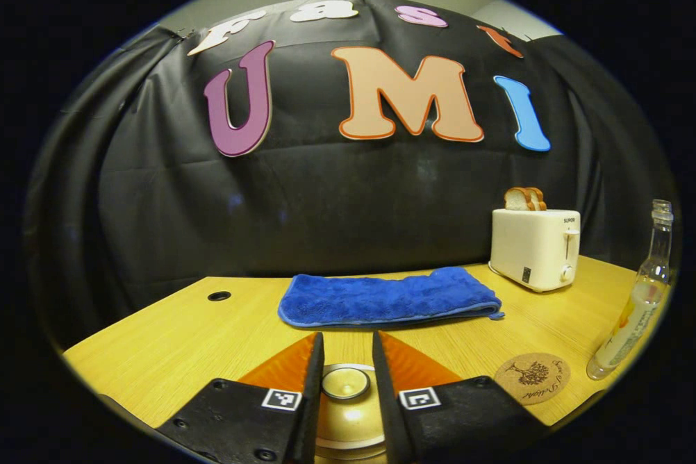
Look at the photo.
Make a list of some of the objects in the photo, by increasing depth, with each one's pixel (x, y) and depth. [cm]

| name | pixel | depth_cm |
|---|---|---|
| blue towel | [451, 292] | 28.5 |
| bread slice | [516, 198] | 34.1 |
| orange letter M | [372, 73] | 36.1 |
| purple letter U | [230, 141] | 41.6 |

